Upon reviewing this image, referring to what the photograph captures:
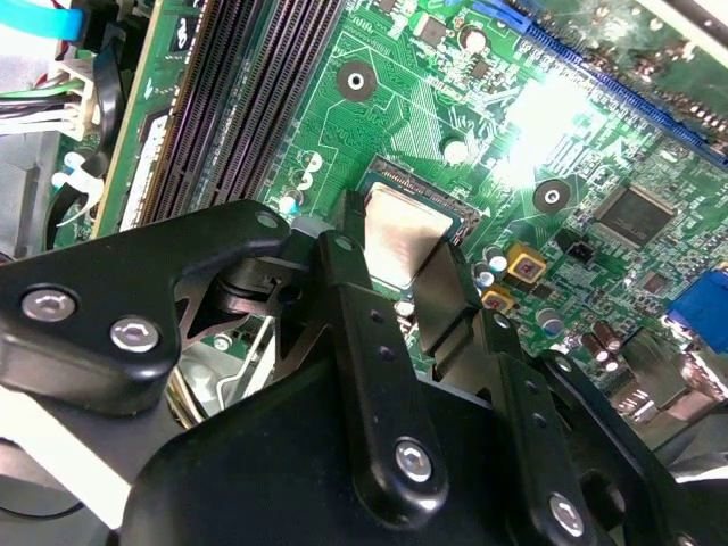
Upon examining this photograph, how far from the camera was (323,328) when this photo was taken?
3.63 inches

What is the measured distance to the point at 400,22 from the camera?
12.8 cm

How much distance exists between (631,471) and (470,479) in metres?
0.044

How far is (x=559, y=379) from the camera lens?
0.116 meters

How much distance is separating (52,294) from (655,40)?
0.104 meters

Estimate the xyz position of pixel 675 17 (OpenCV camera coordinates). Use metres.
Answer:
(0.045, -0.037, 0.065)

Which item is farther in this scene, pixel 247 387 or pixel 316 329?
pixel 247 387

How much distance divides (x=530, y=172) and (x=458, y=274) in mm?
44

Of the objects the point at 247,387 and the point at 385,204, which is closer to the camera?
the point at 385,204

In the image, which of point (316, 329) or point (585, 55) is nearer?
point (316, 329)

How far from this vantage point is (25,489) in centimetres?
17.3

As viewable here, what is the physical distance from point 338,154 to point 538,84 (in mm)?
65

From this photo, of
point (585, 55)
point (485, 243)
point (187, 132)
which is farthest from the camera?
point (485, 243)

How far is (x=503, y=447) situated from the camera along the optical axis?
0.082m

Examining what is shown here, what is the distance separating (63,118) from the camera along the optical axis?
0.123m

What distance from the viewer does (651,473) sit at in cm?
9.4

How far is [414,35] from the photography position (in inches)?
5.12

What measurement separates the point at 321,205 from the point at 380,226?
23mm

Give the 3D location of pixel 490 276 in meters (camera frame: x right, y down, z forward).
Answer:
(0.046, 0.002, 0.162)

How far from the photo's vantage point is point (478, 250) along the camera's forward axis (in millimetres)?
164

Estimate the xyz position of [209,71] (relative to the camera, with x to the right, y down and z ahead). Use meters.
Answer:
(-0.046, -0.059, 0.133)

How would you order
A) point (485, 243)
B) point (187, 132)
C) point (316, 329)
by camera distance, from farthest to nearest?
point (485, 243)
point (187, 132)
point (316, 329)

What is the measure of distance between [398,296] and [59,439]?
0.126 m
